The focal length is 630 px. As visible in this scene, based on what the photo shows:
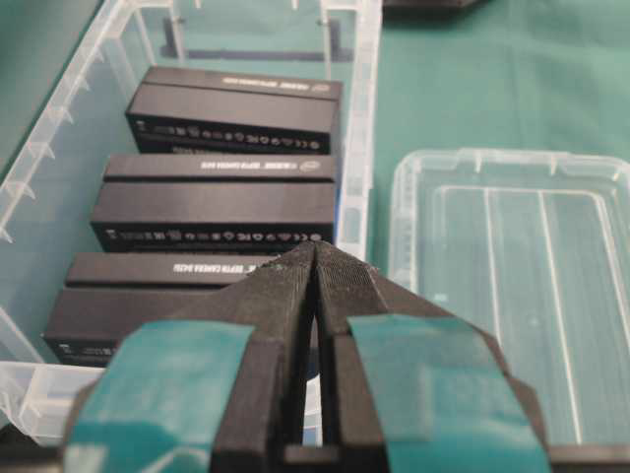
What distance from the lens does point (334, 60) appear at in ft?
1.556

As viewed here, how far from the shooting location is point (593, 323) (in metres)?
0.439

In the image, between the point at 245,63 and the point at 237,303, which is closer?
the point at 237,303

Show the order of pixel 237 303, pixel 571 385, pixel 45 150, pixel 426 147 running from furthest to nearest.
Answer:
pixel 426 147 > pixel 571 385 > pixel 45 150 > pixel 237 303

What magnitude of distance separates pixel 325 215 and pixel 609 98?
37.8cm

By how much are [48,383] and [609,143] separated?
0.499 m

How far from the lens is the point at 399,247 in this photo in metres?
0.486

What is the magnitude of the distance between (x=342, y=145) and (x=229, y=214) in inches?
4.88

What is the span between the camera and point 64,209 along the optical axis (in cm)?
37.2

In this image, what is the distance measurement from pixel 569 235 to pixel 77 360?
14.55 inches

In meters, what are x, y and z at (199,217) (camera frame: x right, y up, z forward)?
(-0.062, 0.009, 0.369)

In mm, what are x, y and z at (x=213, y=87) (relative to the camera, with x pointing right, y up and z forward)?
(-64, 102, 439)

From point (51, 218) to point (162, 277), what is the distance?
76 mm

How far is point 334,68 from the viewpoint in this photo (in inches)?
18.82

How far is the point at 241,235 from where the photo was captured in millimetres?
374

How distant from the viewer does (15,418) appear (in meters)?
0.267

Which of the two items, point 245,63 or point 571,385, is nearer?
point 571,385

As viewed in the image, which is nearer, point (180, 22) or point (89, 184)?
point (89, 184)

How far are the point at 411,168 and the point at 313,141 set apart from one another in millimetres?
144

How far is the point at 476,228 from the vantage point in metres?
0.497

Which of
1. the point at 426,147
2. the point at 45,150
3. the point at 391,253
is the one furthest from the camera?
the point at 426,147

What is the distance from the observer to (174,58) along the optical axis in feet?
1.581

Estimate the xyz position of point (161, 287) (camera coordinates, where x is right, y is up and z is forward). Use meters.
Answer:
(-0.078, -0.030, 0.345)
